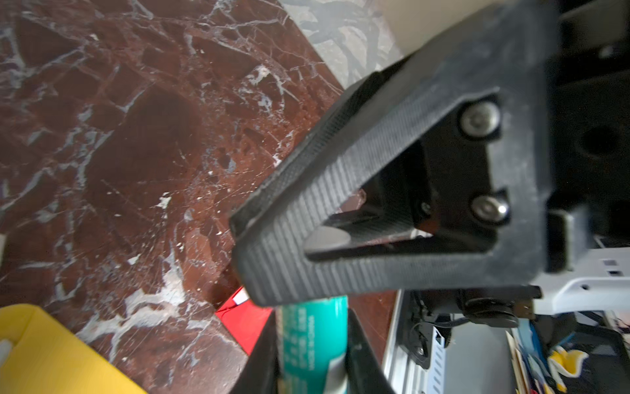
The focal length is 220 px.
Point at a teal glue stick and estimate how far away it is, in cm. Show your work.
Pixel: (312, 341)
Endpoints: (279, 344), (347, 344)
Size in pixels = 347 - 279 = 68 px
Physical size: about 1.9 cm
Distance from the camera = focal length * physical size / size in pixels = 220 * 1.9 / 68 = 6.1 cm
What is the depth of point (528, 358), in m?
0.504
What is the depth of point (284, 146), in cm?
31.4
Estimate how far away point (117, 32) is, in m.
0.228
